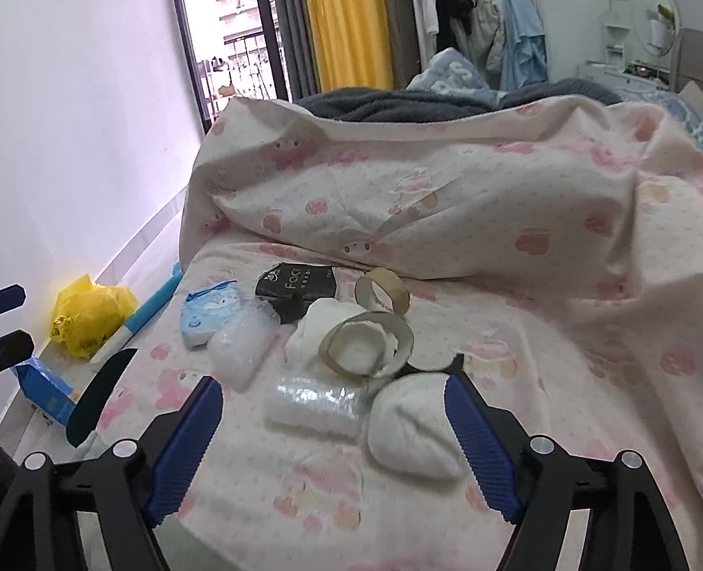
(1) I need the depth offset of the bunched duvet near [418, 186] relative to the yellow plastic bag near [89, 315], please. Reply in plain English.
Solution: Close to -57.1 centimetres.
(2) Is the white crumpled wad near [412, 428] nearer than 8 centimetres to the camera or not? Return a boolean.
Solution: false
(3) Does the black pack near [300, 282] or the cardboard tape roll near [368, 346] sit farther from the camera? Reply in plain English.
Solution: I think the black pack.
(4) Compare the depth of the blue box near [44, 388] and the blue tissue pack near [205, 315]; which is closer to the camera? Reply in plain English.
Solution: the blue tissue pack
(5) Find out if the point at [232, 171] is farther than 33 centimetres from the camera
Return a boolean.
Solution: true
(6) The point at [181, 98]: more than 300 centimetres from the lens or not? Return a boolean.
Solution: false
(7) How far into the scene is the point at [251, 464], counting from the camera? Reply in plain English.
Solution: 18.1 centimetres from the camera.
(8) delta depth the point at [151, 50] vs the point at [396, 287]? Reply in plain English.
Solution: 115.2 centimetres, approximately.
